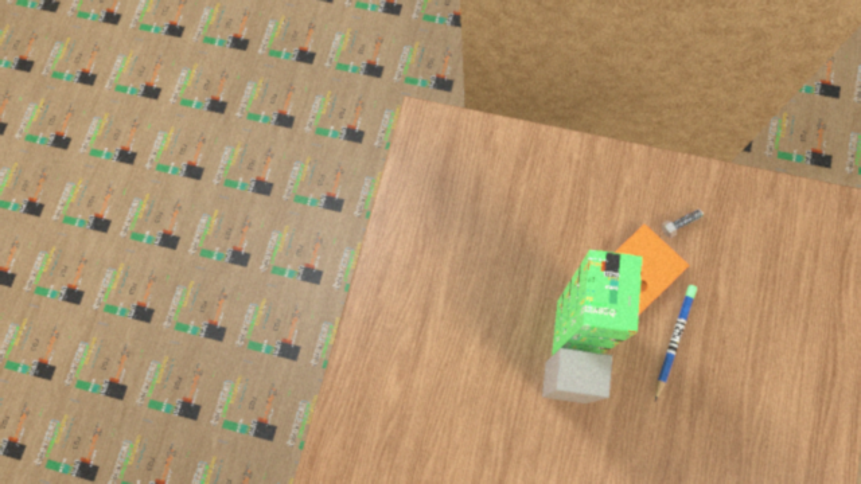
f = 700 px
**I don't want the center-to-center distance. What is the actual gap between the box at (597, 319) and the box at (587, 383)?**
0.7 cm.

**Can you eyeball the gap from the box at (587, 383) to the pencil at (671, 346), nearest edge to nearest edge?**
6.7 cm.

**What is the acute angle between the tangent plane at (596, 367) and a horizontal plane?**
0 deg.

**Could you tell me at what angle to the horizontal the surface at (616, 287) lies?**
0 deg.

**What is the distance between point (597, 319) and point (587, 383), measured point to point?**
9.6 cm.

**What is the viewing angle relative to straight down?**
15 deg.

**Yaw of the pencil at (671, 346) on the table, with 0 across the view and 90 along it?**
68 deg.

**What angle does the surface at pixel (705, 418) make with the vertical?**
90 deg.

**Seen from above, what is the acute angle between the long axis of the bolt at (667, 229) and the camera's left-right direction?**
27 deg.

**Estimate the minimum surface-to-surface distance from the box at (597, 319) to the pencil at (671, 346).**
6.8 cm.

